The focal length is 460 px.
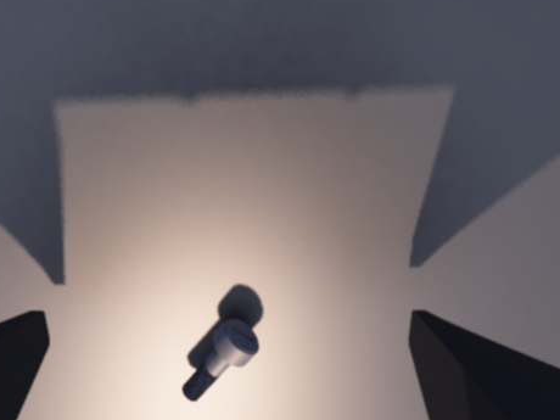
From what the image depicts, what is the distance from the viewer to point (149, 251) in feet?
0.387

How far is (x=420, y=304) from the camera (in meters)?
0.129

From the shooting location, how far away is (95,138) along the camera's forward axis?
10.5 centimetres

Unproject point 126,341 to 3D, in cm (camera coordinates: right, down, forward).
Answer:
(-4.2, 3.6, 12.9)

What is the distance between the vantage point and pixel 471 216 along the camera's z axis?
119 mm

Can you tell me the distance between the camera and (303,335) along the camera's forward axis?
0.131 metres

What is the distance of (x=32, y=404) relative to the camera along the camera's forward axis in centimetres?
13.7

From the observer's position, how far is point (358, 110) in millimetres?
106

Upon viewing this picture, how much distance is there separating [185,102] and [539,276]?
0.104 metres

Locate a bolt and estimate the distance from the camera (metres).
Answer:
(228, 352), 0.119 metres

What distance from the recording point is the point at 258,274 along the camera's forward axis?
123mm

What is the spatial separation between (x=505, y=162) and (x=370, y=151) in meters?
0.034

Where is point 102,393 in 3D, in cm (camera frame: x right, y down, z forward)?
(-5.1, 5.2, 13.6)
